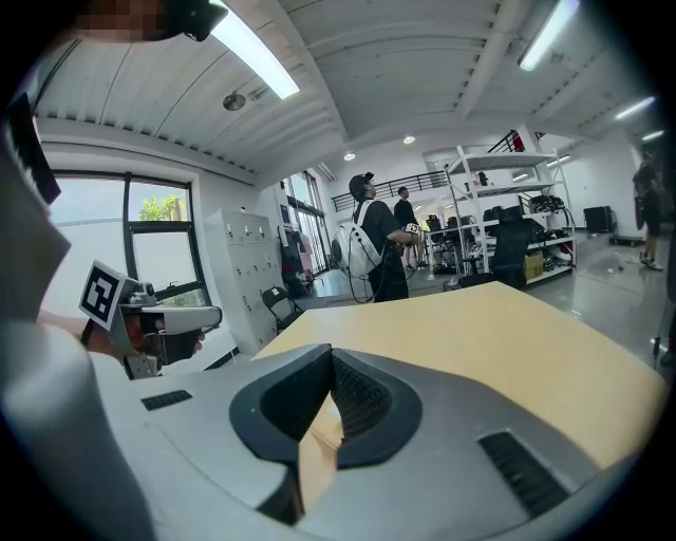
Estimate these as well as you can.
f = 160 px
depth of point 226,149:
169 centimeters
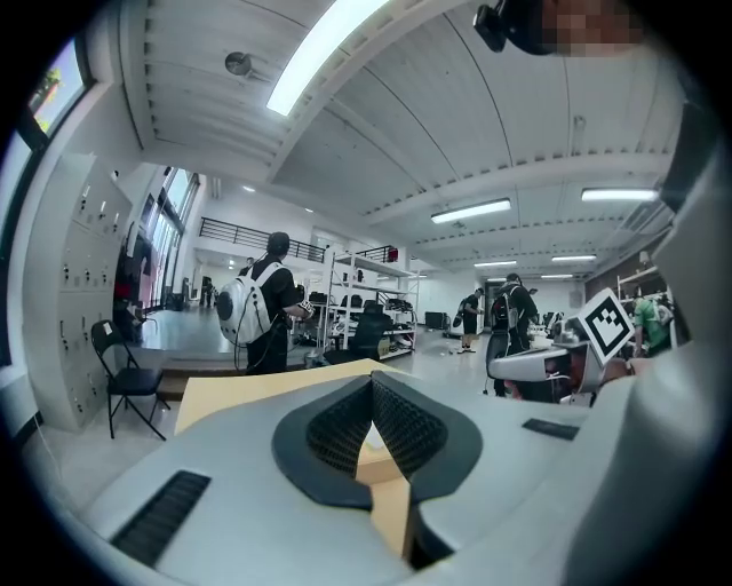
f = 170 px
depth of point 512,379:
16 centimeters
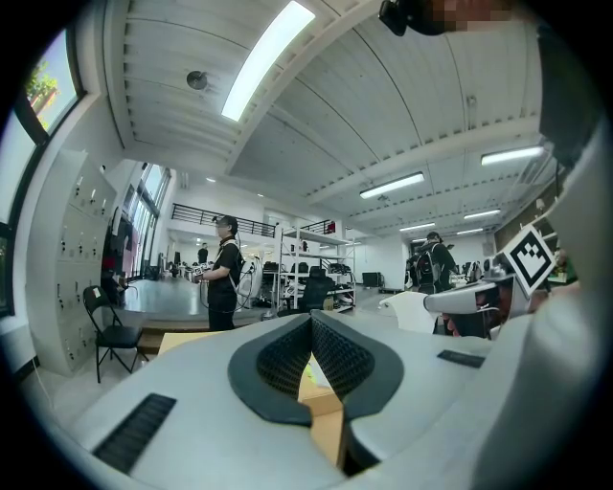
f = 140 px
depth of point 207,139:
157 centimeters
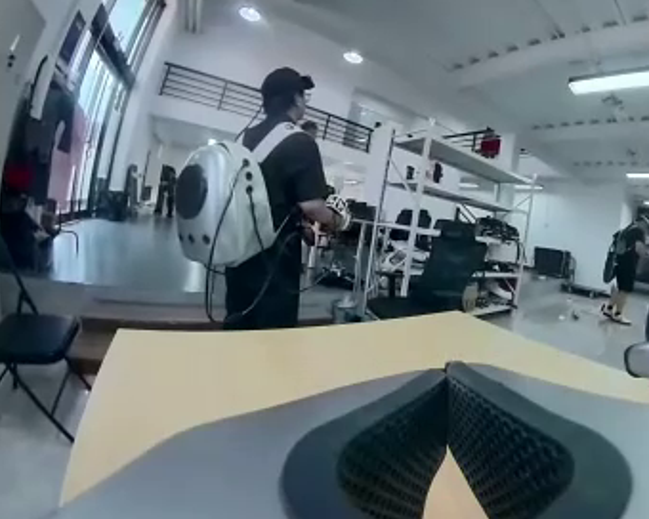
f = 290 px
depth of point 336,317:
257 centimeters
